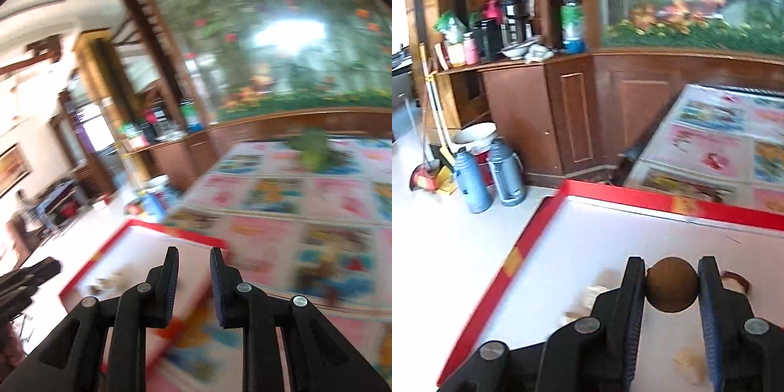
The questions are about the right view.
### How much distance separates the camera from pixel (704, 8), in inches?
Depth: 44.4 in.

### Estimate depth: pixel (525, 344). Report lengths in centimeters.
22.9 cm or so.

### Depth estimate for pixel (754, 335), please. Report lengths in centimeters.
Depth: 6.7 cm.

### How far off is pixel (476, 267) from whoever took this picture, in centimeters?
The depth is 138.9 cm.

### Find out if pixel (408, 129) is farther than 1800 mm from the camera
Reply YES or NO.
YES

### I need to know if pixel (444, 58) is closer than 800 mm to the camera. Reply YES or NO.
NO

